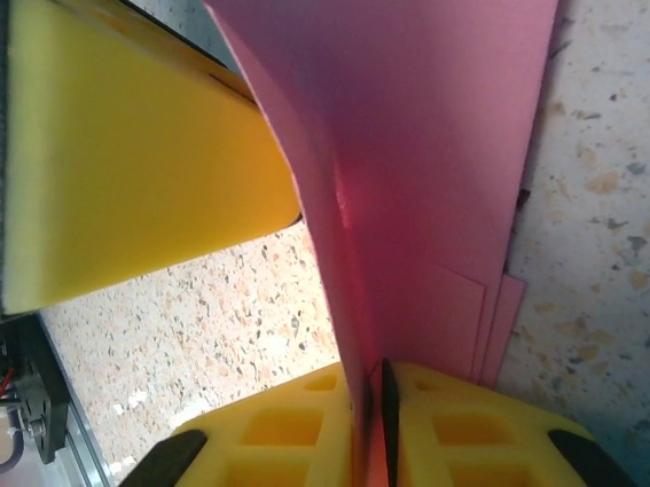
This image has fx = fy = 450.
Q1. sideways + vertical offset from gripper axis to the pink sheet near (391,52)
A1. 0.1 inches right, 2.5 inches up

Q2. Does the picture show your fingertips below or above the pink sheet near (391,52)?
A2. below

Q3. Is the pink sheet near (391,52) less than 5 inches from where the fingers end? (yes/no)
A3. yes

